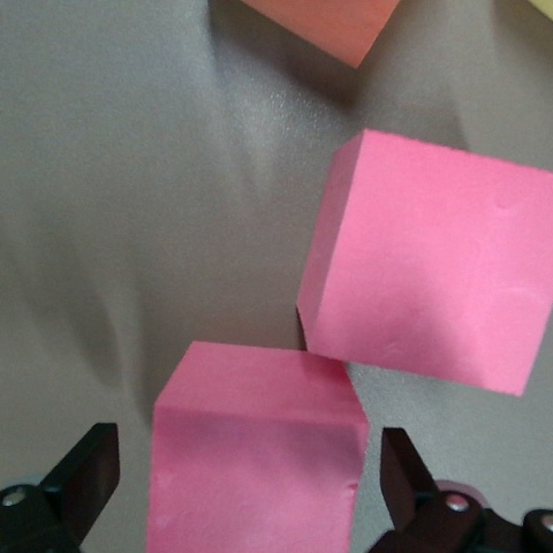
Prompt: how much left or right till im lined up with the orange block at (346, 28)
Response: right by 3.1 cm

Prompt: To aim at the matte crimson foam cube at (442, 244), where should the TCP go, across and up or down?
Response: right by 5.3 cm, up by 7.6 cm

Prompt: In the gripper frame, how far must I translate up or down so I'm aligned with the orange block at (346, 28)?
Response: up by 14.1 cm

